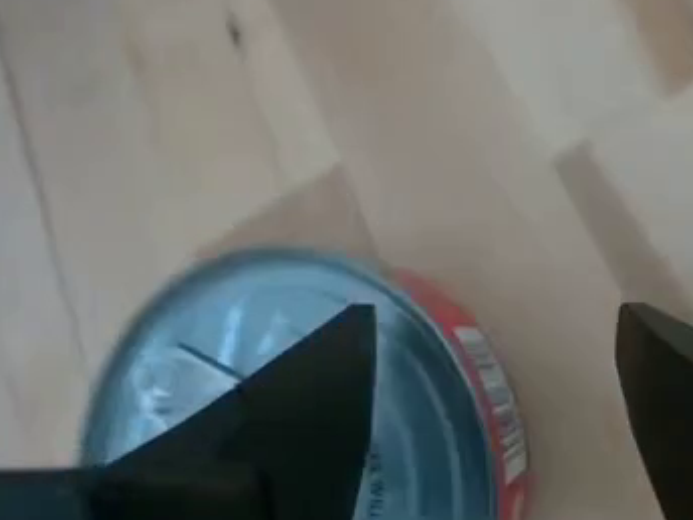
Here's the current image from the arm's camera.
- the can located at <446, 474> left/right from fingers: 1.0 cm left.
